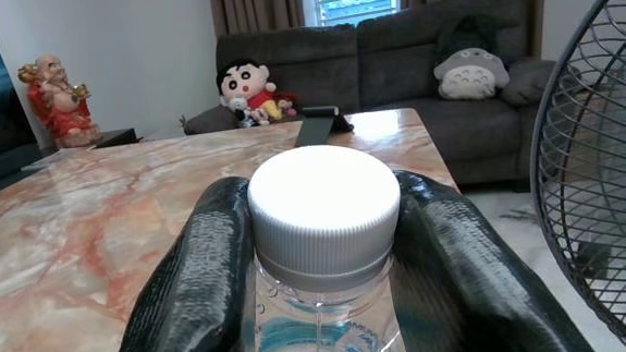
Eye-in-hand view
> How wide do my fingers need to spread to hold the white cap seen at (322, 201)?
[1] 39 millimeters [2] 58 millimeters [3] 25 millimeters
3
